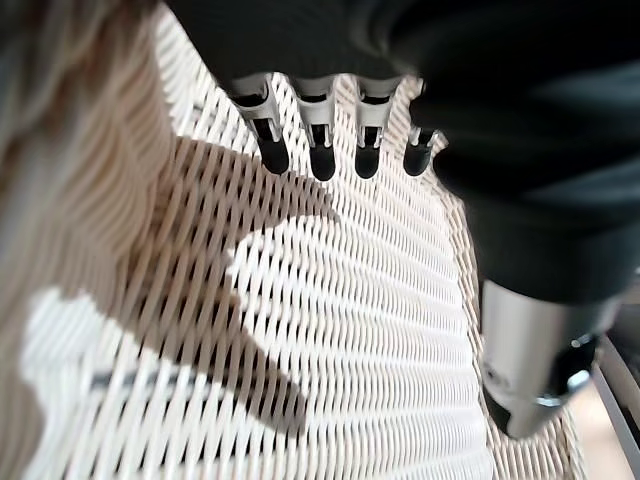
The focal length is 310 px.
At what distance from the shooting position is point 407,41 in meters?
0.054

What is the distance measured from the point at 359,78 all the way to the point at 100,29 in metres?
0.072

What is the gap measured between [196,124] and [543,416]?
0.532ft

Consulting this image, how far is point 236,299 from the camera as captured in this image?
0.418 ft

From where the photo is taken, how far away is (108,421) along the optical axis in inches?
3.48

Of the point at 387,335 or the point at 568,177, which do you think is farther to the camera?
the point at 387,335

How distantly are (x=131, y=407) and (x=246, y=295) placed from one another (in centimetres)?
5.4

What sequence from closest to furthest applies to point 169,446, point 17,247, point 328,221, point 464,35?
point 464,35
point 17,247
point 169,446
point 328,221

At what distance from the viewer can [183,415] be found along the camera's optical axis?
102mm

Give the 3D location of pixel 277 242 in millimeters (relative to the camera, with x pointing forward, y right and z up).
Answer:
(153, -24, 7)

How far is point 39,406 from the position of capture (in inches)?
3.05

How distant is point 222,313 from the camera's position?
0.398 ft

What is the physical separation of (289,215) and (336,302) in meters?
0.053

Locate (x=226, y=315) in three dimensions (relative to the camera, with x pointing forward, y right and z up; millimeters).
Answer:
(122, -39, -23)

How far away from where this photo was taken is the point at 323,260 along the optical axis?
6.83 inches

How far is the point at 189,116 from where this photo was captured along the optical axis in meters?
0.137

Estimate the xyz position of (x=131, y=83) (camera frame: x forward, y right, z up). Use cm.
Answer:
(9.7, -6.1, 5.4)

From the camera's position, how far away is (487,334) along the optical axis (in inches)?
3.02

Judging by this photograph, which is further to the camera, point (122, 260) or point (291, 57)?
point (122, 260)

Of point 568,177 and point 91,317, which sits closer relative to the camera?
point 568,177

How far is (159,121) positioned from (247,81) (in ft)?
0.165

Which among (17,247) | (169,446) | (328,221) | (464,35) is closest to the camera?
(464,35)
